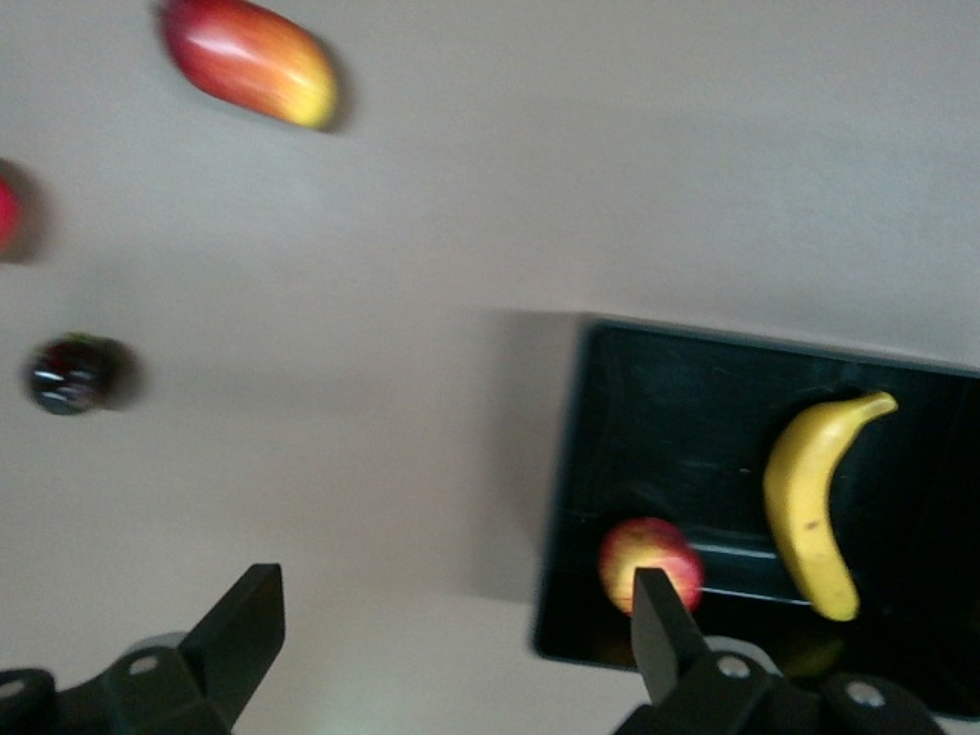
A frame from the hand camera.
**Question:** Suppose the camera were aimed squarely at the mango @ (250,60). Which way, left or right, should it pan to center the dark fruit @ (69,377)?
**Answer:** left

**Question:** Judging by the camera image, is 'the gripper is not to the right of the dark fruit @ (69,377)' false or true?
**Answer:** false

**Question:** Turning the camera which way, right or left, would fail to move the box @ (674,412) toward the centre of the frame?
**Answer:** left

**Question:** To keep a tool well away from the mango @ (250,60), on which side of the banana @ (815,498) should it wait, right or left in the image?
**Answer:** right

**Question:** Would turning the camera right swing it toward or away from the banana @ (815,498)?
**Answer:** toward

